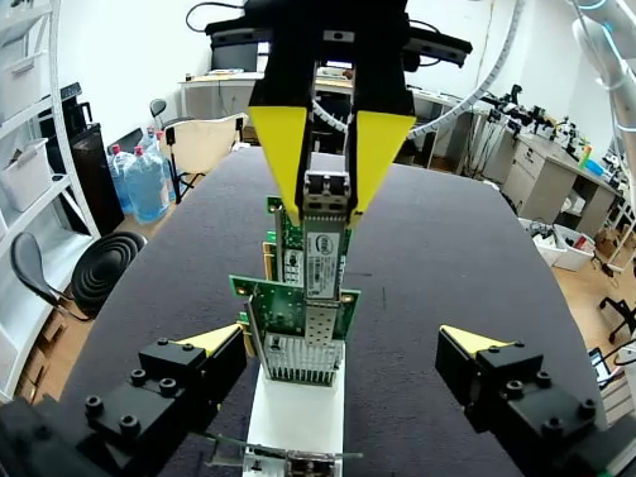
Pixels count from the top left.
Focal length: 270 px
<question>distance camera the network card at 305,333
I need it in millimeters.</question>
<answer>148 mm</answer>
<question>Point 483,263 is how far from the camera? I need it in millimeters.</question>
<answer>362 mm</answer>
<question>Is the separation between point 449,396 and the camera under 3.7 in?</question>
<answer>no</answer>
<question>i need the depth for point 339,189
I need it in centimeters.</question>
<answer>10.1 cm</answer>
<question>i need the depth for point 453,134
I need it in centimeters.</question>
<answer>246.9 cm</answer>
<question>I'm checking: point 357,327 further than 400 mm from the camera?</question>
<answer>no</answer>
